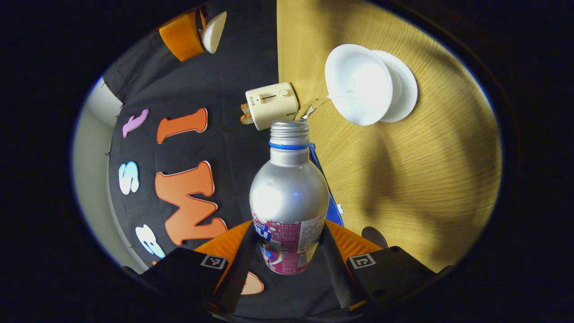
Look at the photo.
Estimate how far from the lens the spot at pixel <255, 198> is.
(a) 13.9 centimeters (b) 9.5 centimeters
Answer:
b
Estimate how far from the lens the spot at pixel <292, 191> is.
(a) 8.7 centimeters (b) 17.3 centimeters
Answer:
a
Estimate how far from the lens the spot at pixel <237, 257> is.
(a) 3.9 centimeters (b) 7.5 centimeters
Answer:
b
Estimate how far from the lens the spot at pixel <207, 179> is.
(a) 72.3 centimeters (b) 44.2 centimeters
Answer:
b
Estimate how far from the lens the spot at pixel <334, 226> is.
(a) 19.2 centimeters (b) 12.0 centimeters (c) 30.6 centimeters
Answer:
b
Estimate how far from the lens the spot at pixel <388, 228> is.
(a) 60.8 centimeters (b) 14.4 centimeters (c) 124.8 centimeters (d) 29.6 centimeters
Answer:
b
